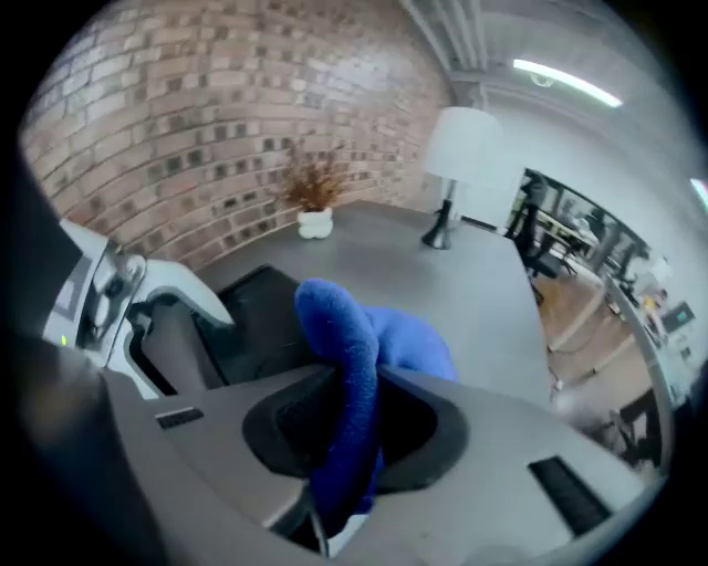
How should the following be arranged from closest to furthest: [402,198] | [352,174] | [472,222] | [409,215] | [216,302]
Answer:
[216,302]
[409,215]
[352,174]
[402,198]
[472,222]

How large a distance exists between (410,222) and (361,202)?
350 millimetres

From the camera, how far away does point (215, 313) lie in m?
0.134

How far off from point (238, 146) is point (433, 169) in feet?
1.977

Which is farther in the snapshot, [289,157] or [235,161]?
[289,157]

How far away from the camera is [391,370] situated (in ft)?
0.292

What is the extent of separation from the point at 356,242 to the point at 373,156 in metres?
0.861

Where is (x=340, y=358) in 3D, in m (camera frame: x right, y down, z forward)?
(-0.010, 0.049, 0.098)

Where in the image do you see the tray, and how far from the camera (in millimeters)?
(260,305), 197 millimeters

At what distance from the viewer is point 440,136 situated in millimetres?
286

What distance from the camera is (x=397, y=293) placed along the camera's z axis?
0.327 m

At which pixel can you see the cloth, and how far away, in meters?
[344, 366], 0.095 meters

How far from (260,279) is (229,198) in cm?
46.7

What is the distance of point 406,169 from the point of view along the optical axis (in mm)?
1407

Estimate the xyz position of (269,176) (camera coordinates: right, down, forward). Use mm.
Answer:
(-332, -399, 539)

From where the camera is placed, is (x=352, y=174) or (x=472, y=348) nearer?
(x=472, y=348)

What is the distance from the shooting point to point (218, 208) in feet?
1.462

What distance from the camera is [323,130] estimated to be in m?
0.609

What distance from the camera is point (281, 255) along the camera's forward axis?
1.402 feet
